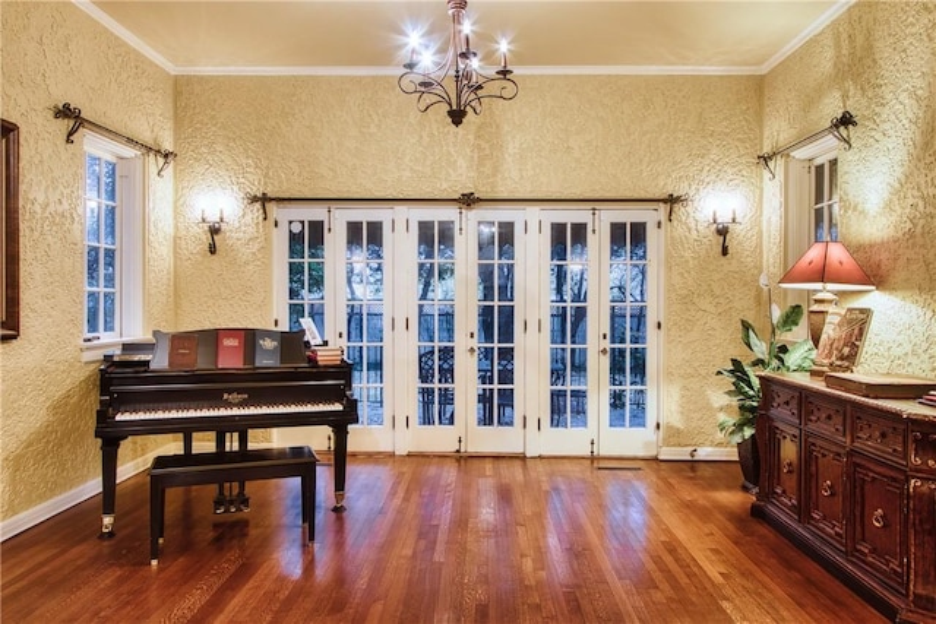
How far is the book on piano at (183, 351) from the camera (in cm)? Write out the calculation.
Endpoints: (182, 332), (182, 369)
Actual span: about 23.0 cm
Span in pixels = 369 - 332 = 37 px
Focal length: about 600 px
Depth = focal length * actual span / span in pixels = 600 * 23.0 / 37 = 373.0 cm
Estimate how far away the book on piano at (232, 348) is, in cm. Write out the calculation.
Endpoints: (231, 329), (231, 368)
Actual span: about 24.8 cm
Span in pixels = 368 - 329 = 39 px
Depth = focal length * actual span / span in pixels = 600 * 24.8 / 39 = 381.5 cm
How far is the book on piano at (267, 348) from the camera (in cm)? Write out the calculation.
Endpoints: (267, 329), (267, 366)
Actual span: about 24.1 cm
Span in pixels = 366 - 329 = 37 px
Depth = focal length * actual span / span in pixels = 600 * 24.1 / 37 = 390.8 cm
